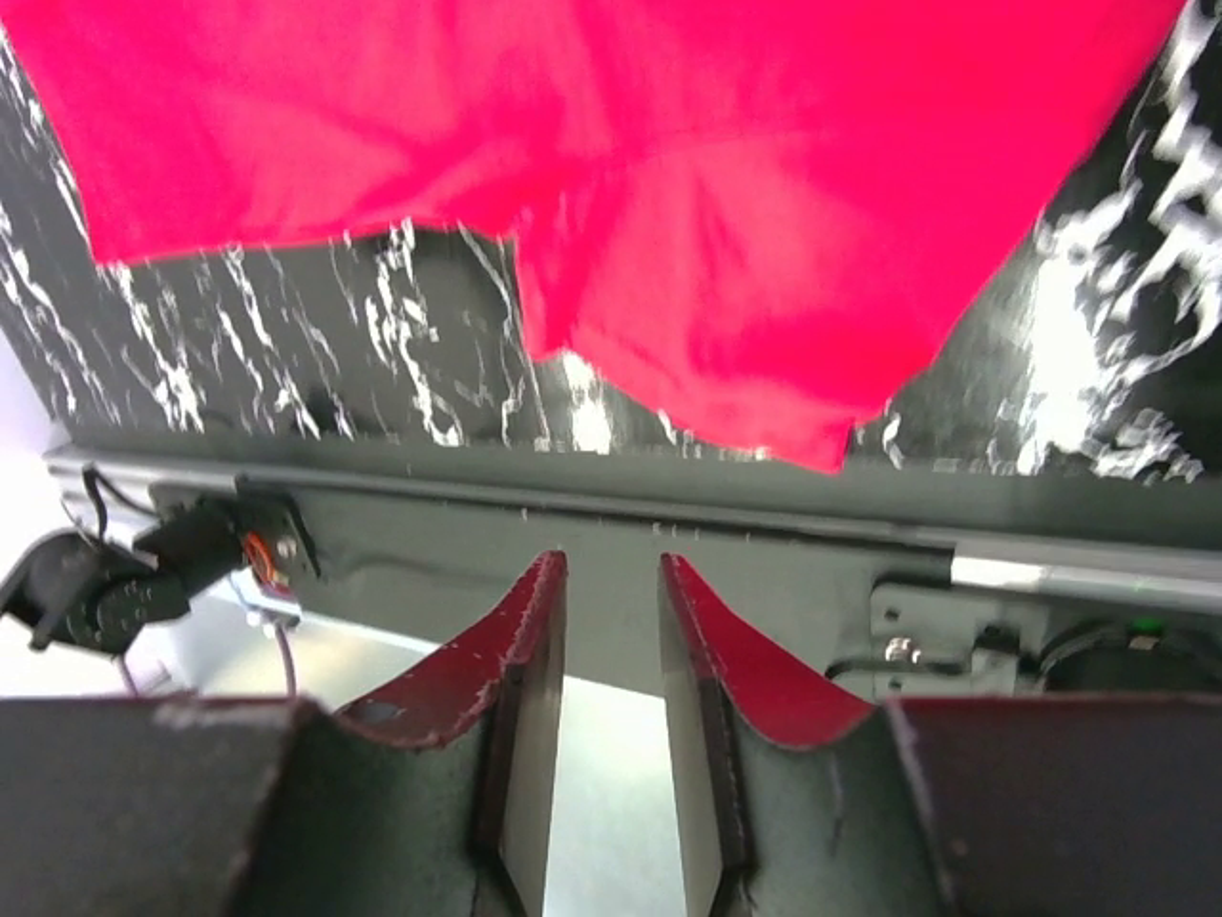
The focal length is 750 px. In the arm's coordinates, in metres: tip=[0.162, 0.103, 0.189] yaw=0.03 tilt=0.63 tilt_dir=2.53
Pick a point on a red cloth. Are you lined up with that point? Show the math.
Red cloth: pixel (760, 199)
Spot straight below the gripper: (849, 320)
Offset right in the picture ≈ -0.039 m
Offset up in the picture ≈ 0.041 m
Picture right, in the arm's axes = (cos(yaw), sin(yaw)) = (cos(0.03), sin(0.03)) = (1.000, 0.030)
Picture up, in the arm's axes = (-sin(yaw), cos(yaw)) = (-0.030, 1.000)
Move = offset right × picture right + offset up × picture up = -0.039 × (1.000, 0.030) + 0.041 × (-0.030, 1.000) = (-0.040, 0.040) m
Goal = tip + move = (0.162, 0.103) + (-0.040, 0.040) = (0.122, 0.143) m
Length of the move = √((-0.040)² + 0.040²) = 0.057 m
Lined up (within 0.02 m)? 0.057 ≥ 0.02, so no
